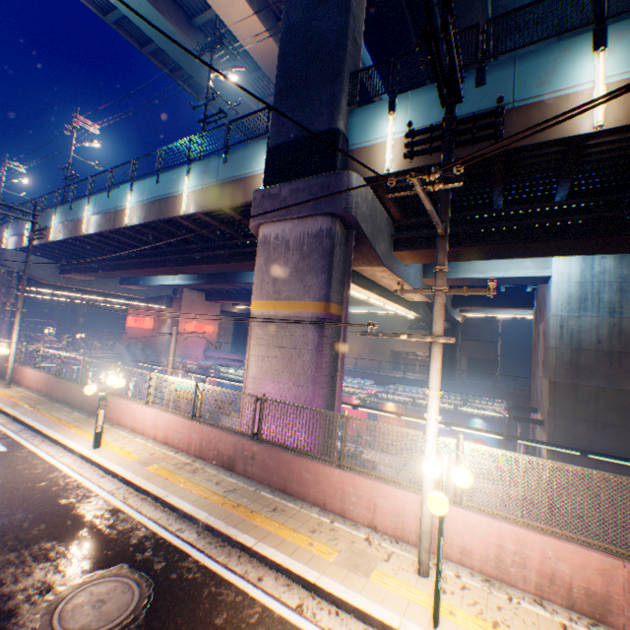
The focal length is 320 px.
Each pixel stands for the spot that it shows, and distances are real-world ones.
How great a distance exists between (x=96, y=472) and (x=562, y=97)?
1546 cm

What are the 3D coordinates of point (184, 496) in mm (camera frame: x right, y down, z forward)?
(-3055, 4254, 7379)

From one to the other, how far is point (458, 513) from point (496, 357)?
43891 mm

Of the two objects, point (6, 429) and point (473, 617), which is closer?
point (473, 617)

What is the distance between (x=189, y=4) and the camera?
20.3 meters

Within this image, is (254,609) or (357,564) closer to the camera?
(254,609)

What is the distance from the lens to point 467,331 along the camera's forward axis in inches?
1805

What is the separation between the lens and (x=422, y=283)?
18047 mm

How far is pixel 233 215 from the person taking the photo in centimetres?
1455

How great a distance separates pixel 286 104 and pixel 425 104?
16.5ft

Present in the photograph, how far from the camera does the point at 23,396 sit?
49.3 feet

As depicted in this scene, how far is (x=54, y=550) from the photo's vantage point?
18.4 ft

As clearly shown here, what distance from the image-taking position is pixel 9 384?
16.4 metres

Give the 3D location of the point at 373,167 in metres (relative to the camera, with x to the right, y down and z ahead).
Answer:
(1.90, -4.78, 10.23)

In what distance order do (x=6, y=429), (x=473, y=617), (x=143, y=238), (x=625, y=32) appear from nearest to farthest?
(x=473, y=617) → (x=625, y=32) → (x=6, y=429) → (x=143, y=238)

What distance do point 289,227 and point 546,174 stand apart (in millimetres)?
8026

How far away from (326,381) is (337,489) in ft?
11.2

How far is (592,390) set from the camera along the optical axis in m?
13.5

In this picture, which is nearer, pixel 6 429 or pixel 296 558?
pixel 296 558

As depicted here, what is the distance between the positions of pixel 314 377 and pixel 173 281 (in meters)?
24.4

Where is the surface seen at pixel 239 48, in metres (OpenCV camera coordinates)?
(-5.44, -19.24, 22.77)

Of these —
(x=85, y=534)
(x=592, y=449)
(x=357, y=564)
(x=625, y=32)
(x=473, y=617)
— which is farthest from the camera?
(x=592, y=449)

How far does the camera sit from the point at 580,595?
16.2 feet
